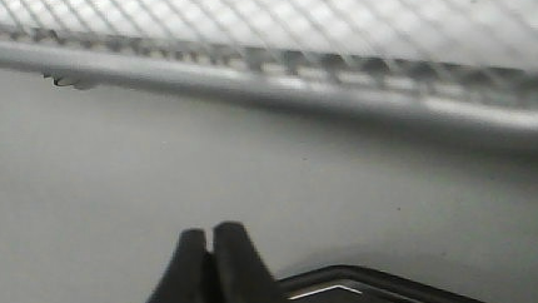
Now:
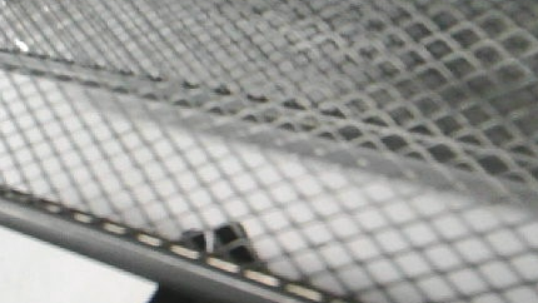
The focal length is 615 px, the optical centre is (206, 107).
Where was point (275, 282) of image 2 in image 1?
on the gripper
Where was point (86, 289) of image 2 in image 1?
out of view
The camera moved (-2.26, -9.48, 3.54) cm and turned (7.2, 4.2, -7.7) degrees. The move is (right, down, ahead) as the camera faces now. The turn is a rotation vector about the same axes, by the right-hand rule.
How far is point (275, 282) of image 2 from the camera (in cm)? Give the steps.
Same point in image 1: it moves with the camera, so can't triangulate
Estimated depth ~ 9.1 cm
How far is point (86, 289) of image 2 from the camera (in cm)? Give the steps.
Same point in image 1: out of view, so can't triangulate
Estimated depth ~ 21.2 cm
